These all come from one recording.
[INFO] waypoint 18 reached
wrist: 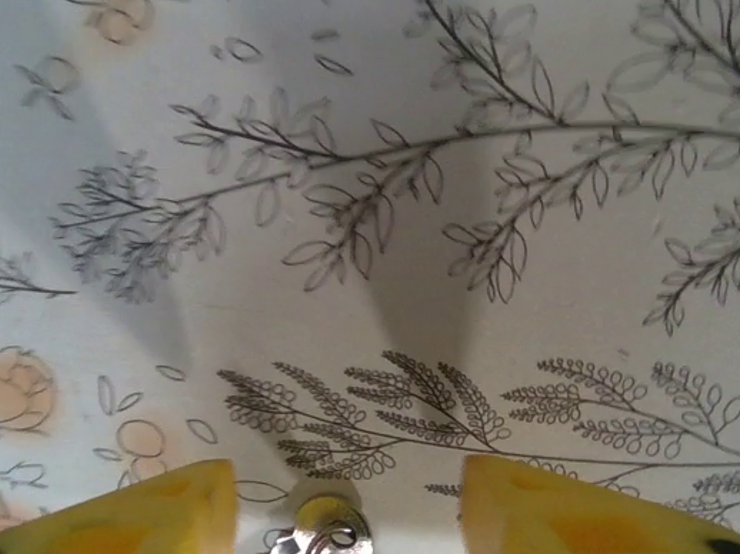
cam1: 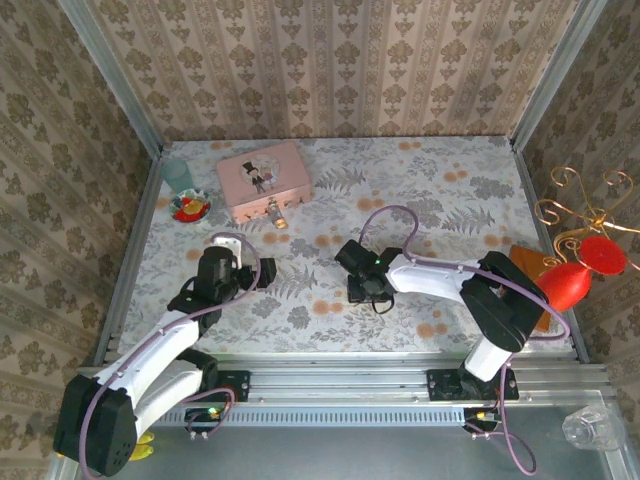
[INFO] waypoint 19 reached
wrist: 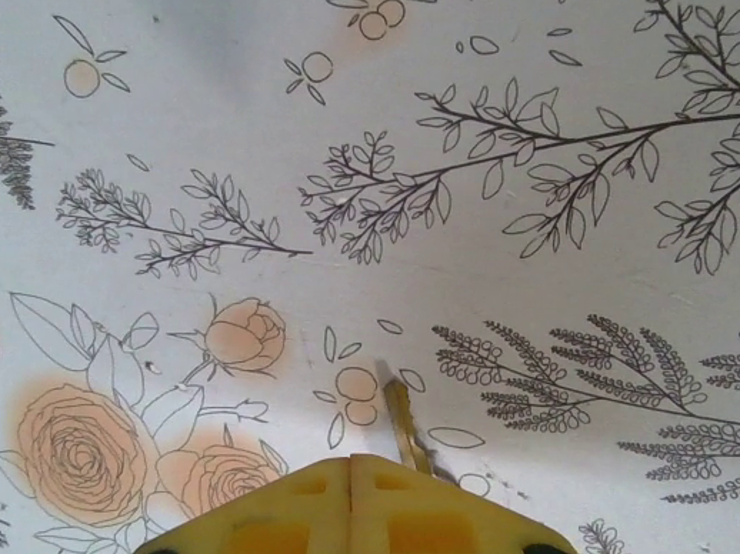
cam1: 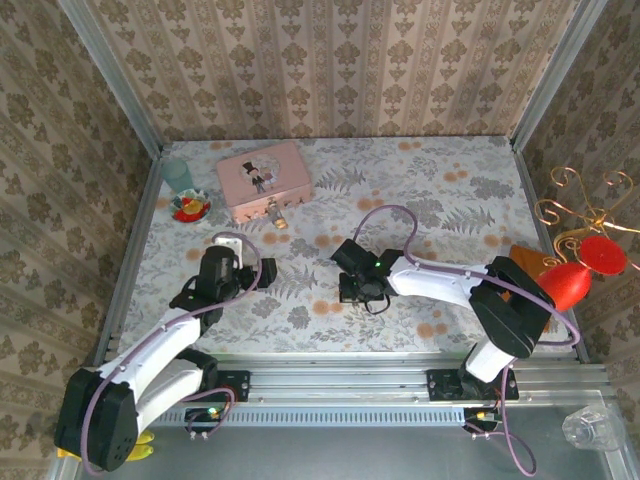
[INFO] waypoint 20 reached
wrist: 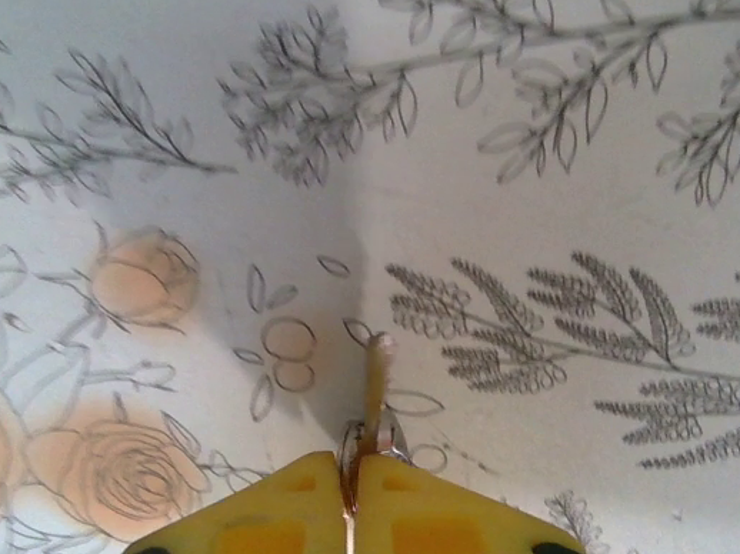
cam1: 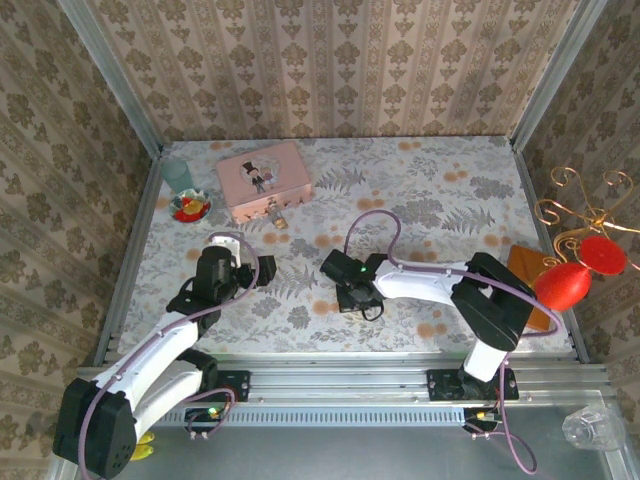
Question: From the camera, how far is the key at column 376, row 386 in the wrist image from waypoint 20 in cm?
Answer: 9.5

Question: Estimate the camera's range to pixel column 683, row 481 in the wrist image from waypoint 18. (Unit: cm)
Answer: 9.7

